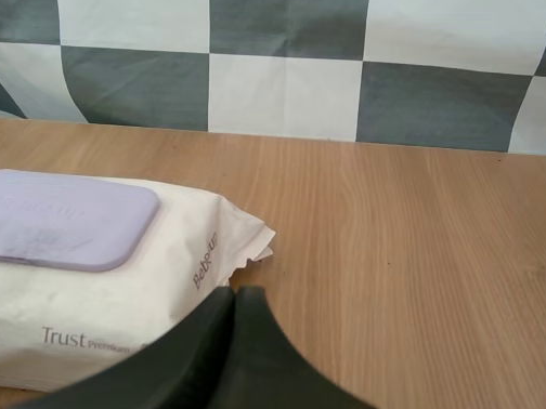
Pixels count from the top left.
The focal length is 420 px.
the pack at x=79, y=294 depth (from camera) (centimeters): 18.7
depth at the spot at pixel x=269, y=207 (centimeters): 34.3
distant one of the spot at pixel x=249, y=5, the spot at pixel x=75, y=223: spot at pixel x=249, y=5
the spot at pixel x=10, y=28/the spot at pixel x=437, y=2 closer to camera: spot at pixel x=437, y=2
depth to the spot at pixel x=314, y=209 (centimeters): 34.1
